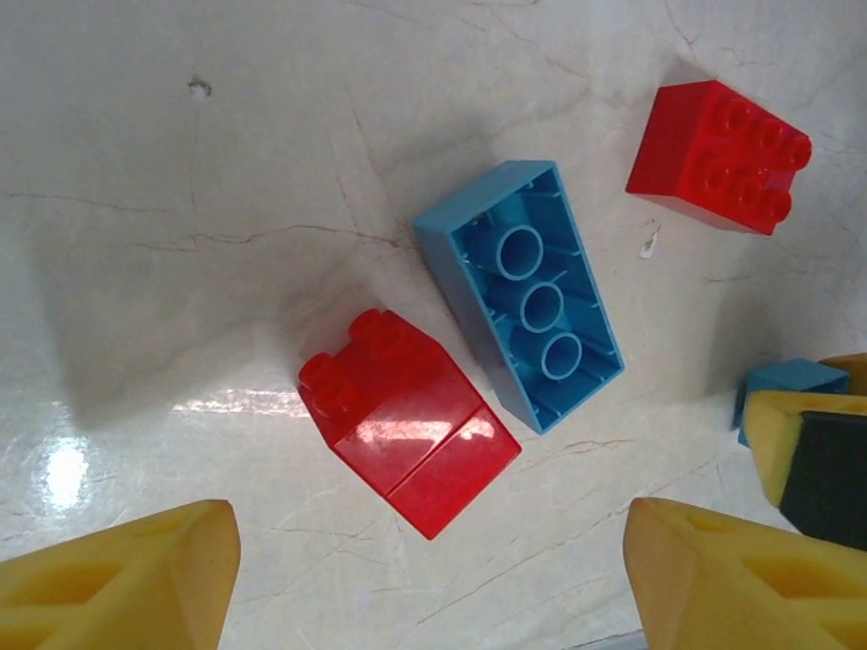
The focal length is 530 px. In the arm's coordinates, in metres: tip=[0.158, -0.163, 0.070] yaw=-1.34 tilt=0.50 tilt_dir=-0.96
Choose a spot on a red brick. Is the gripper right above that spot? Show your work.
Red brick: pixel (405, 431)
Going straight down, the gripper lands at: (378, 465)
Error right in the picture ≈ 0.007 m
Error up in the picture ≈ 0.007 m
Picture right, in the arm's axes = (cos(yaw), sin(yaw)) = (cos(-1.34), sin(-1.34)) = (0.229, -0.973)
Picture up, in the arm's axes = (-sin(yaw), cos(yaw)) = (0.973, 0.229)
Move = error right * picture right + error up * picture up = 0.007 * (0.229, -0.973) + 0.007 * (0.973, 0.229) = (0.008, -0.005) m
Goal = tip + move = (0.158, -0.163) + (0.008, -0.005) = (0.166, -0.168) m
Length of the move = sqrt(0.008^2 + (-0.005)^2) = 0.009 m
Lined up (within 0.02 m)? 0.009 < 0.02, so yes
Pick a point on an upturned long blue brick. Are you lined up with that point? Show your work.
Upturned long blue brick: pixel (520, 291)
Going straight down, the gripper lands at: (378, 465)
Error right in the picture ≈ 0.042 m
Error up in the picture ≈ 0.032 m
Picture right, in the arm's axes = (cos(yaw), sin(yaw)) = (cos(-1.34), sin(-1.34)) = (0.229, -0.973)
Picture up, in the arm's axes = (-sin(yaw), cos(yaw)) = (0.973, 0.229)
Move = error right * picture right + error up * picture up = 0.042 * (0.229, -0.973) + 0.032 * (0.973, 0.229) = (0.041, -0.034) m
Goal = tip + move = (0.158, -0.163) + (0.041, -0.034) = (0.199, -0.197) m
Length of the move = sqrt(0.041^2 + (-0.034)^2) = 0.053 m
Lined up (within 0.02 m)? 0.053 >= 0.02, so no
